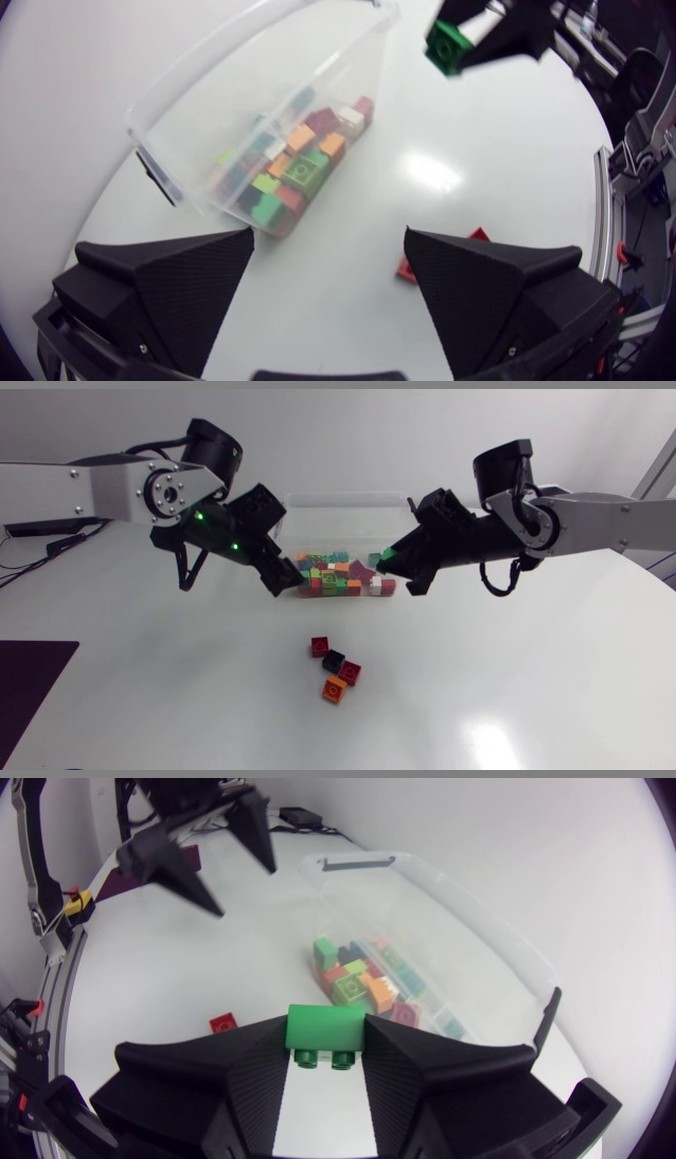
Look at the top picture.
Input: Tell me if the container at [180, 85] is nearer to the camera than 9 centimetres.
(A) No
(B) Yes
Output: (A)
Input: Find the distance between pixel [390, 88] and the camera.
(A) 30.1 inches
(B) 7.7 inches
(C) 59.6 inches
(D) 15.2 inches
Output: (D)
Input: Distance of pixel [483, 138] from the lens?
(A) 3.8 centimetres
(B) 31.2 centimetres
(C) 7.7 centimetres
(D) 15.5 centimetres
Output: (B)
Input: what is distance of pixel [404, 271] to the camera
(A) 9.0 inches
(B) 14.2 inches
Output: (A)
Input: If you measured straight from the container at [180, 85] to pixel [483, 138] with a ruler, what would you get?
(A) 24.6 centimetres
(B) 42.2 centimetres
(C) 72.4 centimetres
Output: (B)
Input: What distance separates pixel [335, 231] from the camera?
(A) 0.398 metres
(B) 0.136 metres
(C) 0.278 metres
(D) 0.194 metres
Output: (C)
